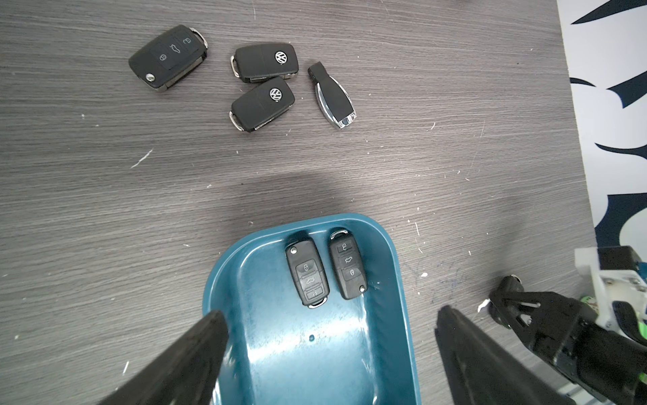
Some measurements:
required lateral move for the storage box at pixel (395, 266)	Right
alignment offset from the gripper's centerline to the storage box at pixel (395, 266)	Right 0.062 meters, down 0.060 meters
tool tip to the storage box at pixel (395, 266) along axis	0.096 meters
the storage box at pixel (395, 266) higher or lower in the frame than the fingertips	Higher
